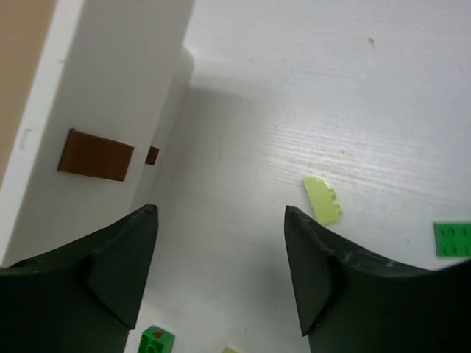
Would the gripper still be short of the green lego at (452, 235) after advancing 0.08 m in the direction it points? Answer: No.
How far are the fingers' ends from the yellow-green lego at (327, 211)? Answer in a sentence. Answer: The distance from the fingertips to the yellow-green lego at (327, 211) is 0.148 m.
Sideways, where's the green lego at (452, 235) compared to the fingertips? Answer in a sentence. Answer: The sideways correction needed to align the end effector with the green lego at (452, 235) is 0.200 m right.
